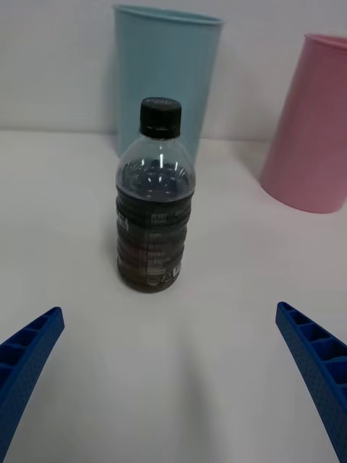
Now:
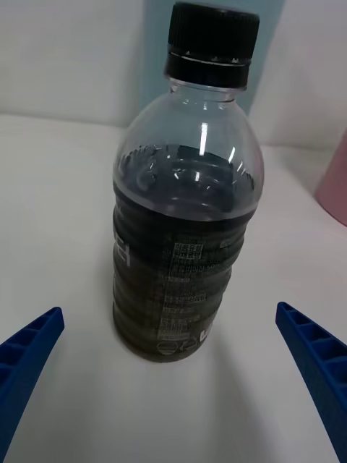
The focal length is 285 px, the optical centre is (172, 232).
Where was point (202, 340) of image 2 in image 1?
[175, 275]
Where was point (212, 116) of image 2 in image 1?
[164, 151]
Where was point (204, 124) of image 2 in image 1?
[160, 155]
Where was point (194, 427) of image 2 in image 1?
[172, 321]
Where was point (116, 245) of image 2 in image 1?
[118, 219]
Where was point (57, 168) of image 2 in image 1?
[57, 173]
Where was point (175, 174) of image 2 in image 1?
[148, 179]
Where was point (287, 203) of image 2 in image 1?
[236, 187]
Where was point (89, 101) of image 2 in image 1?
[73, 114]
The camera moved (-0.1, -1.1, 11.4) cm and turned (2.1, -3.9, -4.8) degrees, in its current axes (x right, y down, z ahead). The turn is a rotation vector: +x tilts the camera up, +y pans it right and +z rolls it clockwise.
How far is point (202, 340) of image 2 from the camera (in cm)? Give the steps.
Match in image 1: (175, 275)
Lens distortion: small
Corrected for the turn = (175, 275) rotated by (-2.1, 3.9, 4.8) degrees = (190, 287)
Parallax in y = 287 - 340 = -53 px
Pixels from centre = 287 - 232 = 55 px
Depth = (focal length * move down - pixels from centre * move ahead) / parallax = (285 * (-1.1) - 55 * 11.4) / (-53) = (-313.5 - 627) / (-53) = -940.5 / (-53) = 17.7 cm
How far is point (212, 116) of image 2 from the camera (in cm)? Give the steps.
Match in image 1: (164, 151)
Lens distortion: small
Corrected for the turn = (164, 151) rotated by (-2.1, 3.9, 4.8) degrees = (190, 163)
Parallax in y = 163 - 116 = 47 px
Pixels from centre = 163 - 232 = -69 px
Depth = (focal length * move down - pixels from centre * move ahead) / parallax = (285 * (-1.1) - (-69) * 11.4) / 47 = (-313.5 - (-786.6)) / 47 = 473.1 / 47 = 10.1 cm
